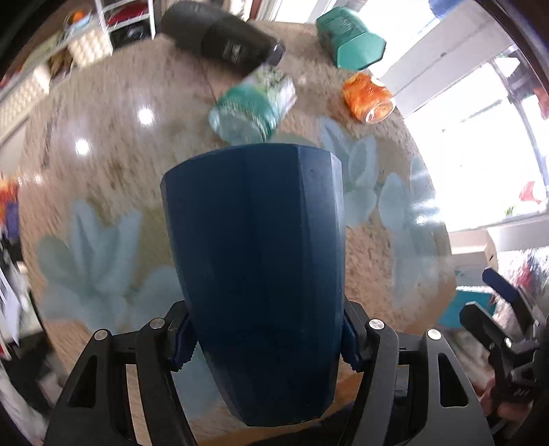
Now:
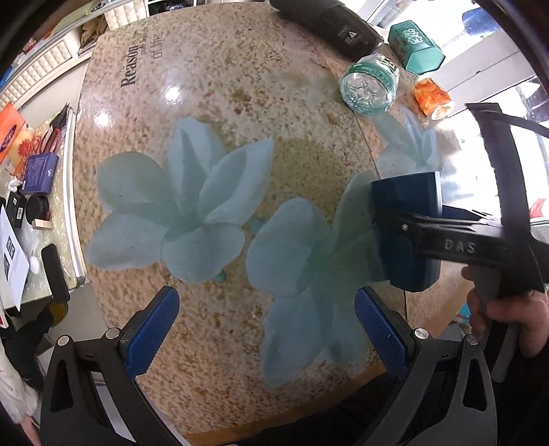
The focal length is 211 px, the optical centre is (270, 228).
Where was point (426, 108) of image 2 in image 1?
[356, 112]
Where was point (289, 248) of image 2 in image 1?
hidden
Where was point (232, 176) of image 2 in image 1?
[111, 252]
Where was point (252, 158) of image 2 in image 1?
[124, 233]
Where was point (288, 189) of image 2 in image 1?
[155, 260]
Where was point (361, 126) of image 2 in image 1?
hidden
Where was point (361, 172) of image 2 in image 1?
hidden
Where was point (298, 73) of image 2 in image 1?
[173, 121]
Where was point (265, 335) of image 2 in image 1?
hidden
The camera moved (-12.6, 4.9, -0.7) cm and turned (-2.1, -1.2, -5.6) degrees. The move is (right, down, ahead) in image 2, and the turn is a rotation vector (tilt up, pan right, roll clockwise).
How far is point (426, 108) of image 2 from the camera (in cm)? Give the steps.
Match in image 1: (356, 112)
Lens distortion: too large to triangulate
Depth by eye ≈ 23.9 cm
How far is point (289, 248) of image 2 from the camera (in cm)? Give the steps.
Match in image 1: hidden, so can't triangulate
Depth by eye ≈ 18.8 cm
